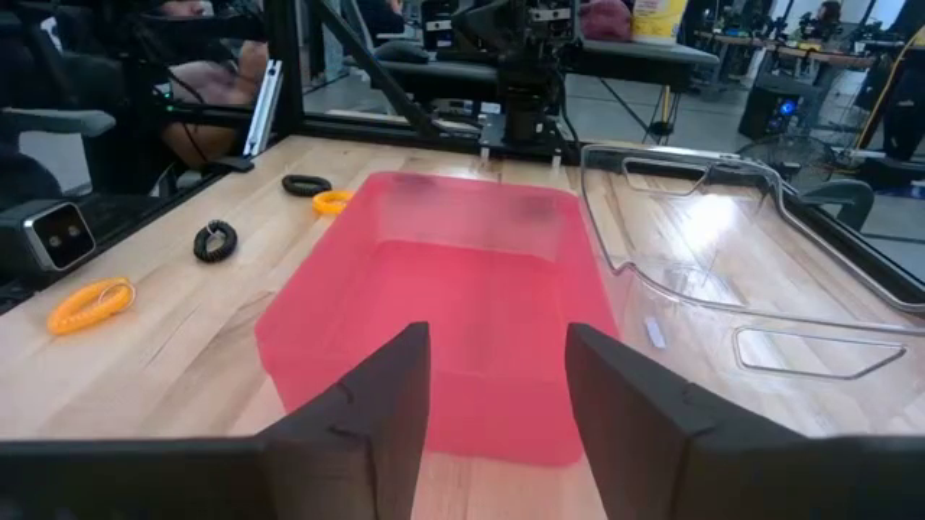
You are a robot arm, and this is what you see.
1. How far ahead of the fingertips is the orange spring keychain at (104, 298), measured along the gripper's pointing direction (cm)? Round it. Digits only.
22
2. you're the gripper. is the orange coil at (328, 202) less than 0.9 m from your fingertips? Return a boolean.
true
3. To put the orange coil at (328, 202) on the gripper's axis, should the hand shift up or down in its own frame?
down
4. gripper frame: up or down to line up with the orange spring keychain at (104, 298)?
down
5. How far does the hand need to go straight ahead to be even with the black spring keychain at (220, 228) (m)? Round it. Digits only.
0.32
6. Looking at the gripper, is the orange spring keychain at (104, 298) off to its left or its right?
left
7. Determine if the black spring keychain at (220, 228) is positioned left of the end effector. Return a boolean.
true
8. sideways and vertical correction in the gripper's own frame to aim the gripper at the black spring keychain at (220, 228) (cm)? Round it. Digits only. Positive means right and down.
[-23, 7]
